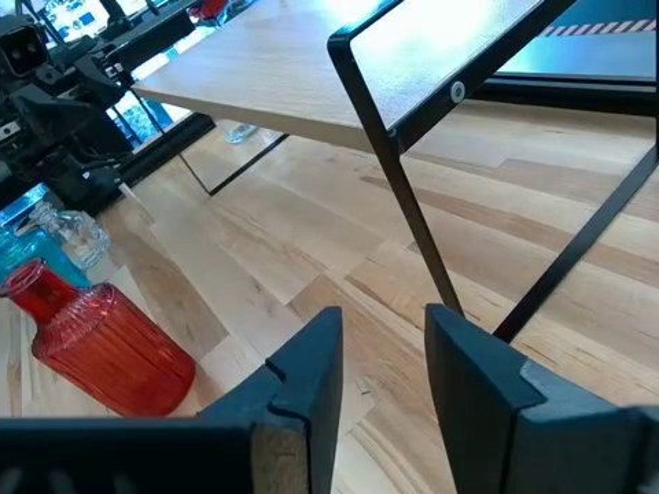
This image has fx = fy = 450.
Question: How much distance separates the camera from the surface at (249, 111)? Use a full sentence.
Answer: From the lens, the surface at (249, 111) is about 23.9 cm away.

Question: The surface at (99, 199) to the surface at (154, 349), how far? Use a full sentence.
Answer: The distance of the surface at (99, 199) from the surface at (154, 349) is about 46.0 cm.

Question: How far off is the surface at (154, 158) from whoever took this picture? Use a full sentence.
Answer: The distance between the lens and the surface at (154, 158) is 71.4 cm.

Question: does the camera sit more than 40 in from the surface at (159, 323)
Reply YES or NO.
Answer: NO

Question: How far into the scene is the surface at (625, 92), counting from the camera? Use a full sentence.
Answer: The surface at (625, 92) is at a depth of 32.6 cm.

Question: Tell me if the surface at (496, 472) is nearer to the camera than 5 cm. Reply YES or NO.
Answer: NO

